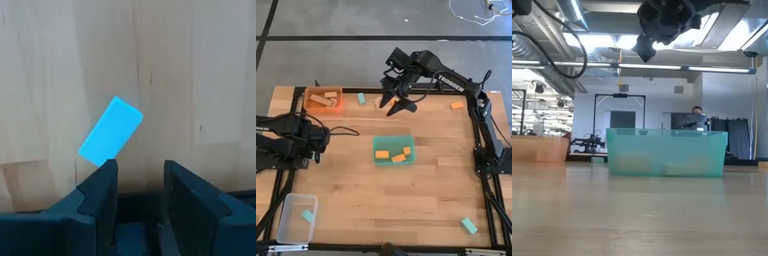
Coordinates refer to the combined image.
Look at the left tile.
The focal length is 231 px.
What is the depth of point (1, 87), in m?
0.197
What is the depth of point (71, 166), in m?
0.225
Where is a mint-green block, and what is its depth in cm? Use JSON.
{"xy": [110, 131], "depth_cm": 20.8}
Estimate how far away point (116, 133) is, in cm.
20.8
